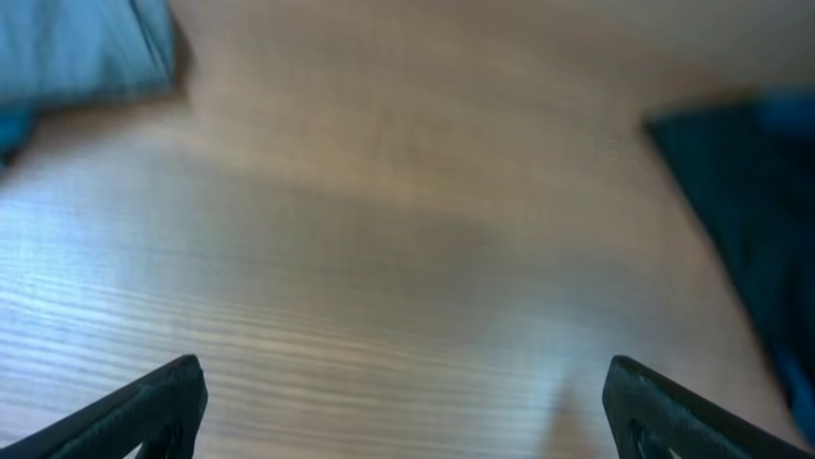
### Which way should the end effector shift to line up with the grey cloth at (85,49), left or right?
My answer: left.

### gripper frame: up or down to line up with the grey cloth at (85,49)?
You'd move up.

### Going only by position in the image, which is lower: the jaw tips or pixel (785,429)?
In the image, pixel (785,429) appears lower than the jaw tips.

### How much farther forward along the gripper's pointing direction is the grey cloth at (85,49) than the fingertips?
Looks like 25.3 centimeters.

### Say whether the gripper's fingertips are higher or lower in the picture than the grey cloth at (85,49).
In the picture, the gripper's fingertips appear lower than the grey cloth at (85,49).

